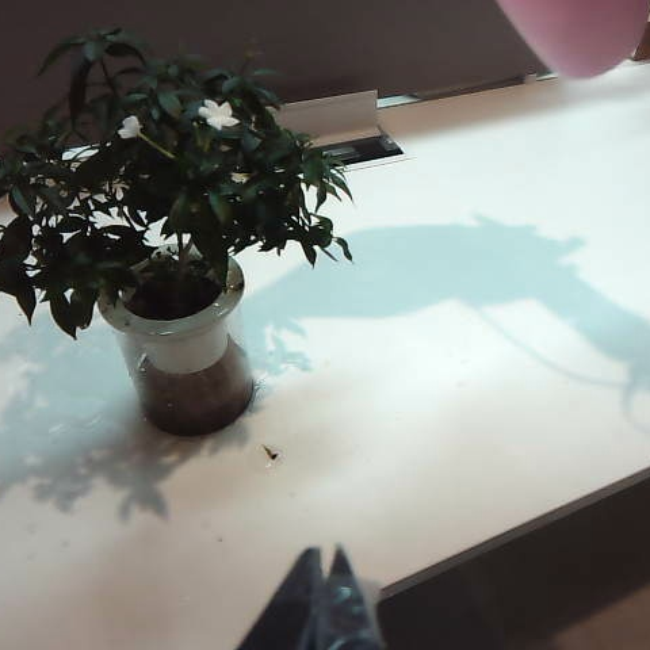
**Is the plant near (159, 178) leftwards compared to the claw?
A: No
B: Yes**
B

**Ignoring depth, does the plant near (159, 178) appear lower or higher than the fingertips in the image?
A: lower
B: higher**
B

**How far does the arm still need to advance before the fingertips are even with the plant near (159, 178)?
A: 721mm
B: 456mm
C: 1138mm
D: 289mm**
D

